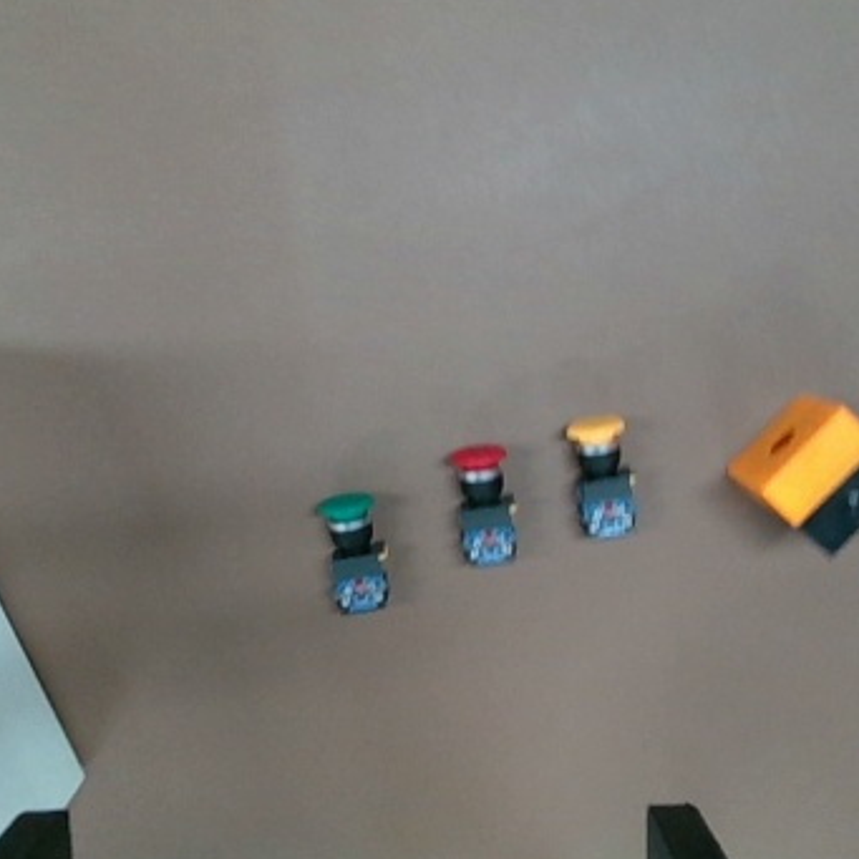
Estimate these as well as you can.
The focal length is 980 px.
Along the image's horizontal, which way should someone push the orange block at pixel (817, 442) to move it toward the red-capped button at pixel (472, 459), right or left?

left

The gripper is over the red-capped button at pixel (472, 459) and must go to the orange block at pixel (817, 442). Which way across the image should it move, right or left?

right

